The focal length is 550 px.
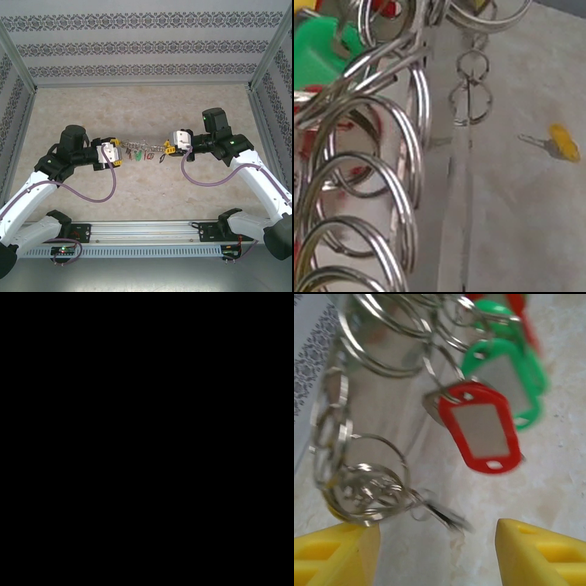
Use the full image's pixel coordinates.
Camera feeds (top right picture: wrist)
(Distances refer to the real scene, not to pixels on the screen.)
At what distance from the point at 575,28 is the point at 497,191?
34.3cm

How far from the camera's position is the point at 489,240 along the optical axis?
17.95 inches

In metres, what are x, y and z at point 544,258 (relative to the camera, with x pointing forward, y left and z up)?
(0.467, -0.087, -0.096)

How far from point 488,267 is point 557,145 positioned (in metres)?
0.184

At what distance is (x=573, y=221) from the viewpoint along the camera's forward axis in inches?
20.11

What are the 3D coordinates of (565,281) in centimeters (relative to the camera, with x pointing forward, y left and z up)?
(45.9, -10.4, -11.3)

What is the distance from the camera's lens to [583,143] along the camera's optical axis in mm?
595

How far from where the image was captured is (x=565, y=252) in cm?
48.1

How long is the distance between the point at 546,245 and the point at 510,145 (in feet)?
0.369

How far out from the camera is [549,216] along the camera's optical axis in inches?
19.79

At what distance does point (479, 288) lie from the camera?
1.380 ft

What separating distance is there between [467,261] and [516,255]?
48 millimetres

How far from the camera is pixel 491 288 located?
425 millimetres

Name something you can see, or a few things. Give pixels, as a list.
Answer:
- keyring (405, 228)

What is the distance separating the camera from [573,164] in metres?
0.565
